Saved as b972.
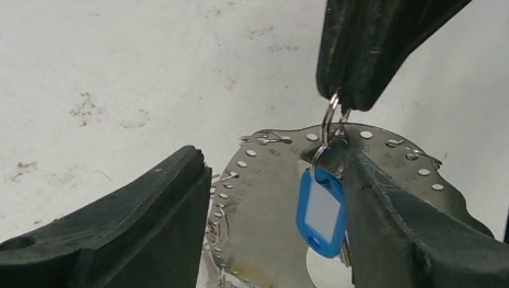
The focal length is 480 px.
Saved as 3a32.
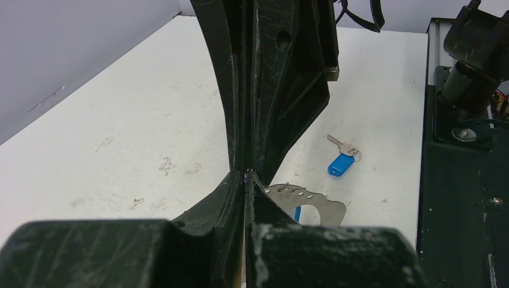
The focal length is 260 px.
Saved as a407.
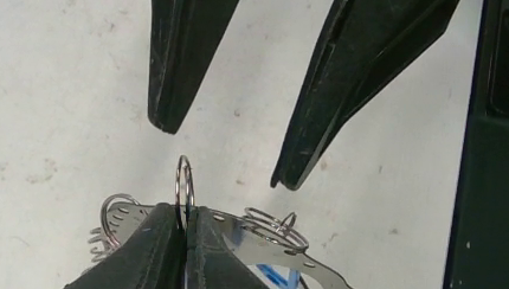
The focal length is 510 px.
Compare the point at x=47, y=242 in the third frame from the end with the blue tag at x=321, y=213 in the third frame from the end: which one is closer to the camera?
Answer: The point at x=47, y=242 in the third frame from the end
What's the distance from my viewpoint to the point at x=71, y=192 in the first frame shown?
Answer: 36.9 cm
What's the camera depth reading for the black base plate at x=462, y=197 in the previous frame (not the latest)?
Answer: 31.5 cm
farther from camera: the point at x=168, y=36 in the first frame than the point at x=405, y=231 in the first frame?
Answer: Yes
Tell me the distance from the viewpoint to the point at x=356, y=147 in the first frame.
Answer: 15.2 cm
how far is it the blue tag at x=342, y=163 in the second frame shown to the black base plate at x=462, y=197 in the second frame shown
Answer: 14.7 cm
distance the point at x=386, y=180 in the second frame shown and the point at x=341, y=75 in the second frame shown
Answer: 25.1 cm
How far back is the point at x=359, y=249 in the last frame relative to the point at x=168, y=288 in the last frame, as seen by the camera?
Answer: 26.4 cm
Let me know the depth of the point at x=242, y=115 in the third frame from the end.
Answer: 41.1 cm
